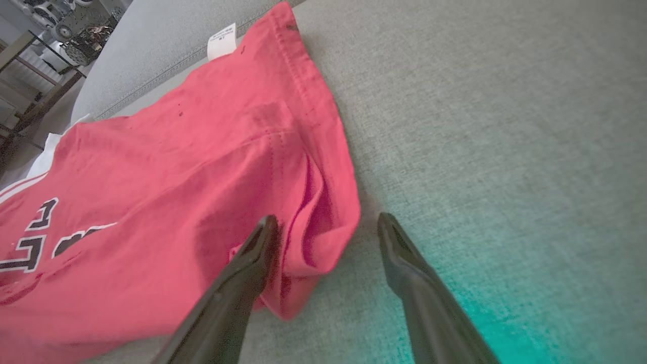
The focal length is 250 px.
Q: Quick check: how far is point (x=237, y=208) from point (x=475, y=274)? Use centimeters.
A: 9.7
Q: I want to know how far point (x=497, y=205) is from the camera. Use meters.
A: 0.093
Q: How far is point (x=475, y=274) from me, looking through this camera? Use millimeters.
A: 87
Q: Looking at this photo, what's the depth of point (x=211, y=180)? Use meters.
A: 0.121
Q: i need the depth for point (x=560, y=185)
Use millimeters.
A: 89
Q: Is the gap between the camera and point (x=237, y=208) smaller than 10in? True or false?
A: True.
